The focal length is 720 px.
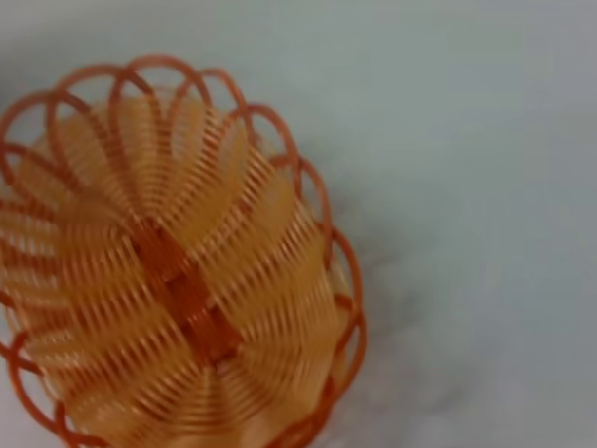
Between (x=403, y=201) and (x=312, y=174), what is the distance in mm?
37

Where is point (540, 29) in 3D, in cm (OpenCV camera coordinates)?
(10.4, -8.3, 31.6)

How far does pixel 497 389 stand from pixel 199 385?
0.100 metres

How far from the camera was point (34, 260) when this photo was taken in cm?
26.8

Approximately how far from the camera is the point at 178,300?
267 millimetres

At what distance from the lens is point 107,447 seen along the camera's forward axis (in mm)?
221

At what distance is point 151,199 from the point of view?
0.290 meters

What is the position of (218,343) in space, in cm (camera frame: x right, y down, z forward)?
(-2.8, 4.2, 25.5)

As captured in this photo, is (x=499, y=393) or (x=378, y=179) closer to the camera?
(x=499, y=393)

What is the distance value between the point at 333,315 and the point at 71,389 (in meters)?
0.088

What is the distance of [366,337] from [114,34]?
0.660ft

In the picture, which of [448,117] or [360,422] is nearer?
[360,422]

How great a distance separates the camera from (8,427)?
0.854 feet

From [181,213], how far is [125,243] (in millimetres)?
24

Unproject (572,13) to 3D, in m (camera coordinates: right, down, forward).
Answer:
(0.118, -0.090, 0.317)

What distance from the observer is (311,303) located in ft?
0.793

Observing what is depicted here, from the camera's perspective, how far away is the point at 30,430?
25.9 cm

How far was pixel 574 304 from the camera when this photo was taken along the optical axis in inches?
9.89

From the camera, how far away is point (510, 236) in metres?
0.268

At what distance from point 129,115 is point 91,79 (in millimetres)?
60
